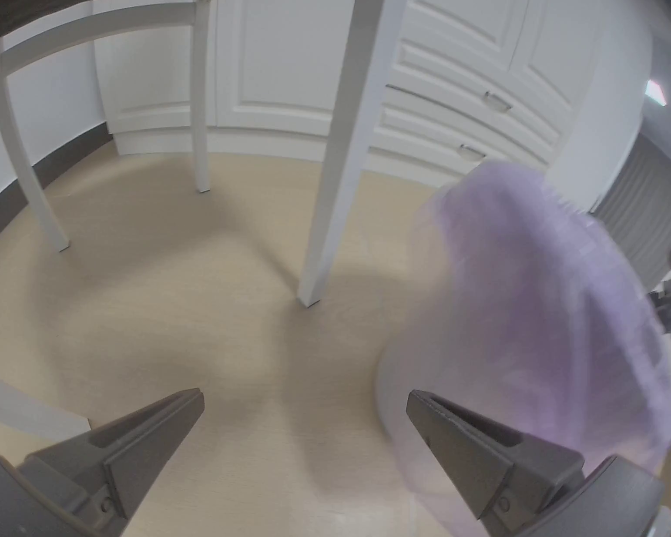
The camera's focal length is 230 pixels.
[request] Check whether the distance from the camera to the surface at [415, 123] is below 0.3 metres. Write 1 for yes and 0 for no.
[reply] 0
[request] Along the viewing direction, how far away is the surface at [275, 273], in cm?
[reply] 33 centimetres
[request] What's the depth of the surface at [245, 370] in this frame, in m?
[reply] 0.22 metres
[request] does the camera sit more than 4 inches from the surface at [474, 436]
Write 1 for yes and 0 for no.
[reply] 0
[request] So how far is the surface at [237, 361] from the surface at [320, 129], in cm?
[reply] 63 centimetres
